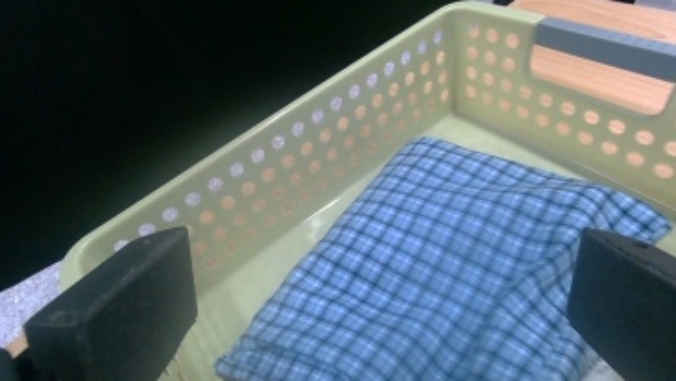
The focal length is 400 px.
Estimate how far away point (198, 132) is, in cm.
100.7
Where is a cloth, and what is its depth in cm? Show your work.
Location: (412, 343)
Endpoints: (322, 240), (580, 375)
Span in pixels = sqrt((580 - 322)^2 + (375 - 240)^2) = 291 px
Physical span ≈ 13.0 cm
Distance from the camera = focal length * physical span / span in pixels = 400 * 13.0 / 291 = 17.9 cm
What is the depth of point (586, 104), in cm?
23.1
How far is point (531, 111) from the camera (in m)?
0.264
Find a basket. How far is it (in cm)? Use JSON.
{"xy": [447, 86], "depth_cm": 30.2}
